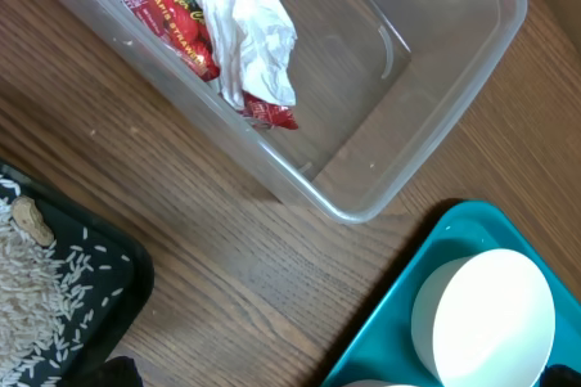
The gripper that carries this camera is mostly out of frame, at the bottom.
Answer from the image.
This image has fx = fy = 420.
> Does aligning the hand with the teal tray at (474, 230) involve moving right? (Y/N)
Y.
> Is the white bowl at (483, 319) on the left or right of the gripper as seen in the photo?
Right.
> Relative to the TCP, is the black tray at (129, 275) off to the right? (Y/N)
N.
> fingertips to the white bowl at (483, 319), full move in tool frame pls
Right: 118 mm / down: 143 mm / forward: 206 mm.
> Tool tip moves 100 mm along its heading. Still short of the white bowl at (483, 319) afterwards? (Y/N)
Y.
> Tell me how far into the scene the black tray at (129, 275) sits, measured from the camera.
241 mm.
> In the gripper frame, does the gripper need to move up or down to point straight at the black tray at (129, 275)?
Down.
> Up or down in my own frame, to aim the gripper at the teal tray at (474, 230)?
Down.
